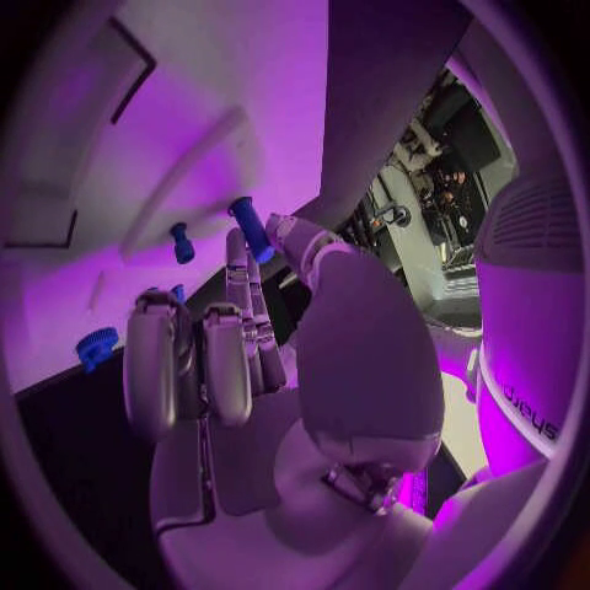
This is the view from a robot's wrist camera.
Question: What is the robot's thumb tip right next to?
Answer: The thumb tip is right next to a blue cylindrical part.

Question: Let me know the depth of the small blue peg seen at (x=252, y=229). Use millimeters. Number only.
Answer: 115

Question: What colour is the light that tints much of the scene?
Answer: The light is purple.

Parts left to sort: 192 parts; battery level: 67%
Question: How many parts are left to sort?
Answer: There are 192 parts left to sort.

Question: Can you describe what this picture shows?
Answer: A round, fisheye-like view shows a grey robot hand with jointed fingers near several small blue parts, under purple light, with some machinery in the background.

